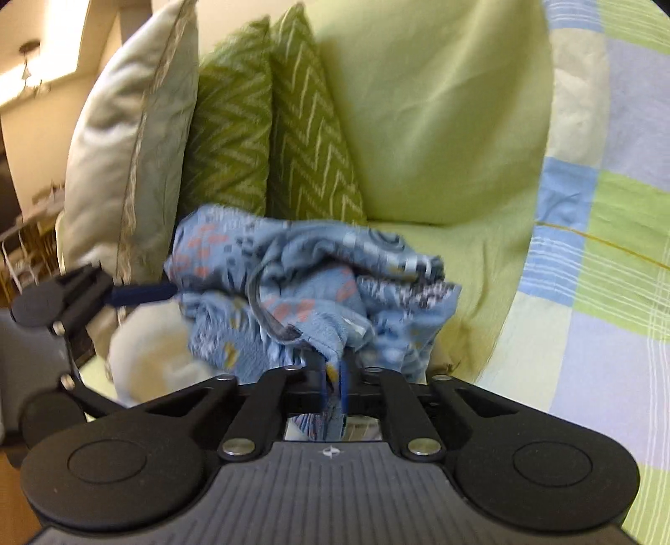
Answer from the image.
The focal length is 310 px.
Prompt: does the spot at (405, 73) sit closer to the lens than the spot at (208, 211) does
Answer yes or no.
Response: No.

Prompt: From the camera, how far is the spot at (477, 281) (inches)?
Response: 14.0 inches.

Prompt: Tell me how far into the scene the spot at (313, 315) sits, measured from the camera. (Unit: inches)
Response: 6.2 inches.

Prompt: I'm trying to figure out how much farther back the spot at (392, 110) is than the spot at (499, 348). Any idea (inches)?
Response: 5.3 inches.

Prompt: i need the depth for the spot at (151, 174)
(Unit: inches)
Response: 11.2 inches.

Prompt: how far is the spot at (151, 174) from the spot at (477, 281) in real life
(Unit: inches)
Response: 15.7 inches.

